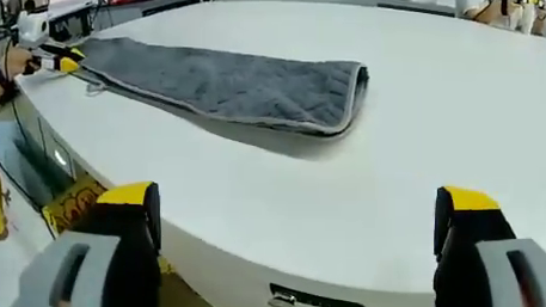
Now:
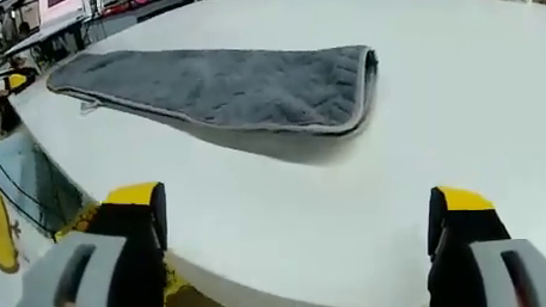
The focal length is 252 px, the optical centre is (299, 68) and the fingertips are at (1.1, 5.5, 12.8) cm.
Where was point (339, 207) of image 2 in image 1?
[323, 196]
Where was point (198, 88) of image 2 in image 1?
[205, 84]
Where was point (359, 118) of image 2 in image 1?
[346, 124]
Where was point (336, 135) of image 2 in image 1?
[325, 136]
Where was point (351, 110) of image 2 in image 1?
[340, 117]
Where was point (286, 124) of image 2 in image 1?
[283, 119]
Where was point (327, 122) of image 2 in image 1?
[319, 122]
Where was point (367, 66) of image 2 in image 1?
[358, 80]
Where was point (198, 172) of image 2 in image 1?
[199, 157]
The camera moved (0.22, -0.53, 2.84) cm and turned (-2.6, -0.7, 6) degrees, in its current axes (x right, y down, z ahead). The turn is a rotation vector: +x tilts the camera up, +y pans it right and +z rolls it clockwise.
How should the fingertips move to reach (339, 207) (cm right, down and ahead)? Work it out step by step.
Match in image 1: (323, 196)
Lens distortion: too large to triangulate
Depth ≈ 14.2 cm
Right of the camera ≈ 2.6 cm
Down from the camera ≈ 8.8 cm
Offset = (right, down, depth) − fingertips = (2.6, 8.8, 14.2) − (1.1, 5.5, 12.8) = (1.5, 3.3, 1.4) cm
Between the fingers? no
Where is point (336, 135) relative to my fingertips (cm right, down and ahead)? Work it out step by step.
Match in image 1: (325, 136)
Lens distortion: small
Without the rotation = (325, 136) rotated by (2.6, 0.7, -6) degrees = (334, 121)
Disparity in y = 121 − 135 = -14 px
Pixels from centre = 121 − 68 = 53 px
Depth = (focal length × move down − pixels from centre × move ahead) ÷ disparity = (252 × (-0.53) − 53 × 2.84) ÷ (-14) = (-133.56 − 150.52) ÷ (-14) = -284.08 ÷ (-14) = 20.3 cm
Right of the camera ≈ 3.1 cm
Down from the camera ≈ 5.6 cm
Offset = (right, down, depth) − fingertips = (3.1, 5.6, 20.3) − (1.1, 5.5, 12.8) = (2.0, 0.1, 7.5) cm
Between the fingers? no
